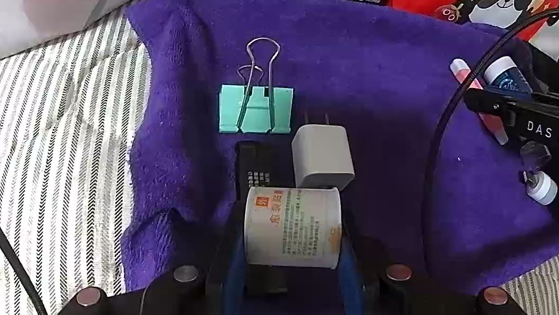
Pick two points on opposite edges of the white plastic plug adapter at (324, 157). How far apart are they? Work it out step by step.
True size ≈ 3.0 cm
Edges: (293, 160), (350, 155)
Size in the image = √((350 - 293)² + (160 - 155)²) = 57 px
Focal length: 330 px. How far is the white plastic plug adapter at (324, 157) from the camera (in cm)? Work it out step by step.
Distance = focal length × true size / size in the image = 330 × 3.0 / 57 = 17.4 cm
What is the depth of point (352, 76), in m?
0.23
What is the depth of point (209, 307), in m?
0.07
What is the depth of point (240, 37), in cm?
21.6
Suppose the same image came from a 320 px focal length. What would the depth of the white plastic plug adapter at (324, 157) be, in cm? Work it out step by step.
Distance = focal length × true size / size in the image = 320 × 3.0 / 57 = 16.8 cm
